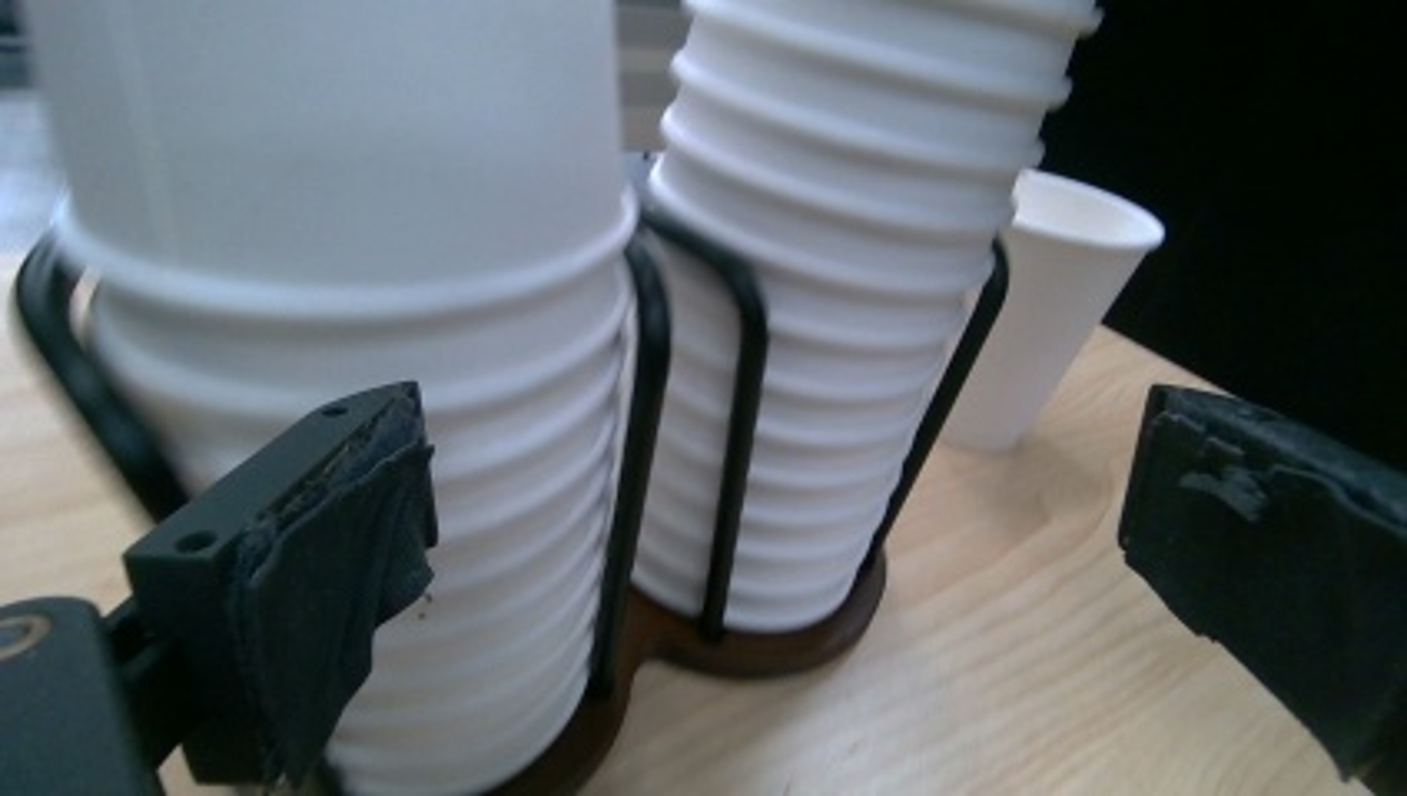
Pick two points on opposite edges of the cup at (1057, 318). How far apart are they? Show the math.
Actual size ≈ 11.2 cm
Endpoints: (1023, 433), (1095, 192)
Apparent size = sqrt((1095 - 1023)^2 + (433 - 192)^2) = 252 px
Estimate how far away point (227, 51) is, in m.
0.077
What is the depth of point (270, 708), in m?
0.063
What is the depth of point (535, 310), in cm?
10.5
